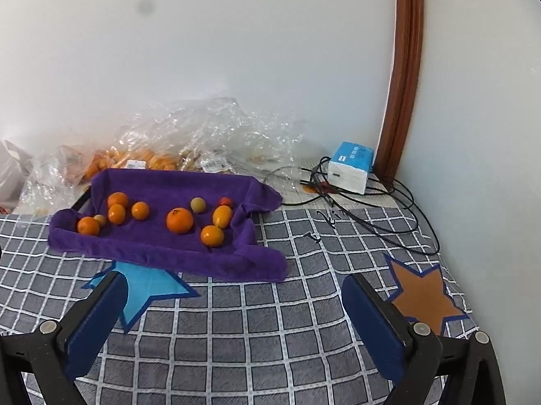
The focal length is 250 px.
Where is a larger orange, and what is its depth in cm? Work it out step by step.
Pixel: (179, 219)
Opposite edges: (165, 220), (193, 220)
Span in pixels = 193 - 165 = 28 px
Real span ≈ 4.4 cm
Depth = focal length · real span / span in pixels = 250 · 4.4 / 28 = 39.3 cm
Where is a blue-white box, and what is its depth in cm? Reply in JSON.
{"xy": [349, 167], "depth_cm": 47.9}
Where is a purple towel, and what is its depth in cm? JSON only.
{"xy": [156, 250], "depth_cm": 32.7}
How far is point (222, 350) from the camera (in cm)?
24.9
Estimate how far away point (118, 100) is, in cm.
54.8
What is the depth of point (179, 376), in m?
0.220
